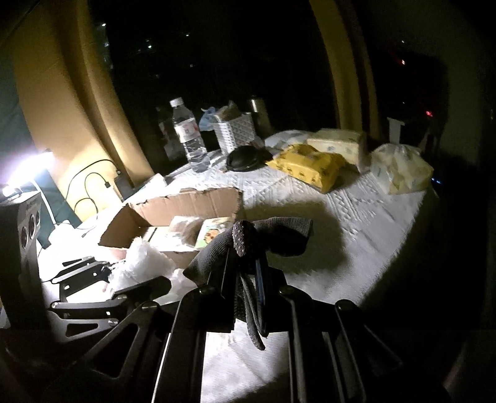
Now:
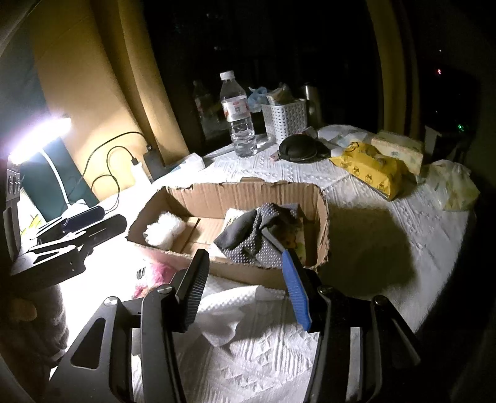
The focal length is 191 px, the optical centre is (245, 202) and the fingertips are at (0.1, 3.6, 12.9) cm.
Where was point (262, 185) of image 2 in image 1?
[195, 193]
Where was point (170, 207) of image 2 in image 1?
[134, 220]
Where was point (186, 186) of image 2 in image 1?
[143, 201]
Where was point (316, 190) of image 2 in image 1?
[237, 192]
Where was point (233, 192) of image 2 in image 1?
[176, 202]
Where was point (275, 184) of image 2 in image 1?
[205, 191]
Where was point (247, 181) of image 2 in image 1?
[184, 192]
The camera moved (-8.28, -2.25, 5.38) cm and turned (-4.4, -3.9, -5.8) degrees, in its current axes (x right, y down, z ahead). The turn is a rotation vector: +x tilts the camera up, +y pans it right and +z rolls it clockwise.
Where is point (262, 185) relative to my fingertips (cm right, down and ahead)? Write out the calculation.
In image 1: (195, 193)
Lens distortion: small
With the camera's turn undone = (195, 193) rotated by (4.4, 3.9, 5.8) degrees = (210, 174)
Disparity in x = 210 - 262 = -52 px
Pixels from centre = 210 - 245 = -35 px
Depth = (focal length · move right - pixels from centre · move ahead) / disparity = (191 · (-8.28) - (-35) · 5.38) / (-52) = (-1581.48 - (-188.3)) / (-52) = -1393.18 / (-52) = 26.8 cm
Right of the camera = (x - centre x) · depth / focal length = (262 - 245) · 26.8 / 191 = 2.4 cm
Down from the camera = (y - centre y) · depth / focal length = (185 - 202) · 26.8 / 191 = -2.4 cm
Offset = (right, down, depth) - fingertips = (2.4, -2.4, 26.8) - (0.1, 3.6, 12.9) = (2.3, -6.0, 13.9) cm
If I closed now, would that point be between the fingertips? no
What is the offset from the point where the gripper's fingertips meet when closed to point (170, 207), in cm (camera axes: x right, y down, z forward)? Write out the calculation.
In image 1: (134, 220)
Lens distortion: too large to triangulate
Estimated depth ≈ 33.4 cm
Right of the camera ≈ -13.7 cm
Down from the camera ≈ 1.0 cm
Offset = (right, down, depth) - fingertips = (-13.7, 1.0, 33.4) - (0.1, 3.6, 12.9) = (-13.8, -2.6, 20.5) cm
If I closed now, would that point be between the fingertips? no
